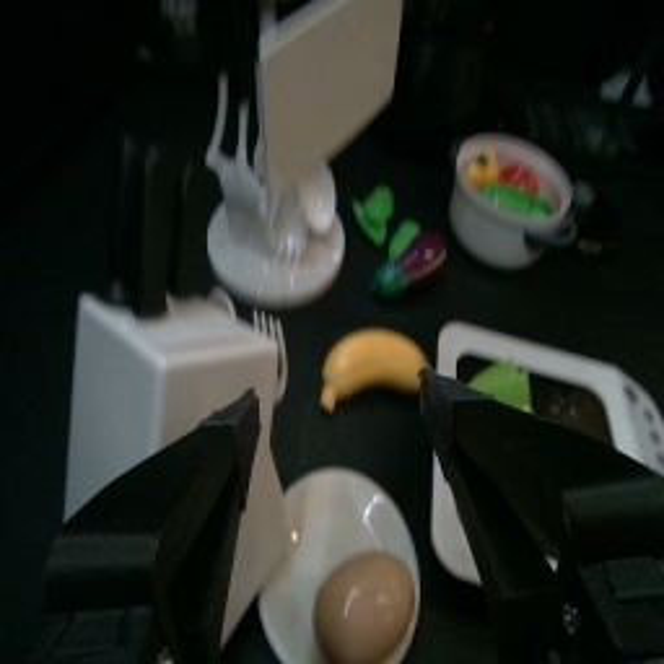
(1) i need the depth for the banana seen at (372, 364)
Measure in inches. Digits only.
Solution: 12.2
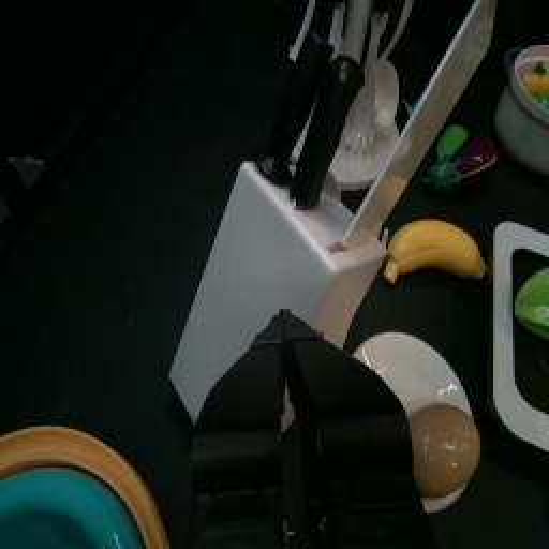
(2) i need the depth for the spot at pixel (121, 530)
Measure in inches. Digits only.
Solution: 4.3
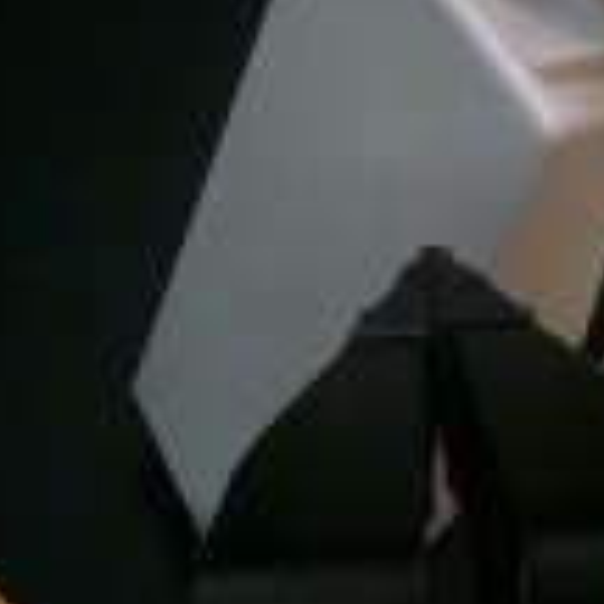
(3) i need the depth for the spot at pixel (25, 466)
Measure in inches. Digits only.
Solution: 10.6
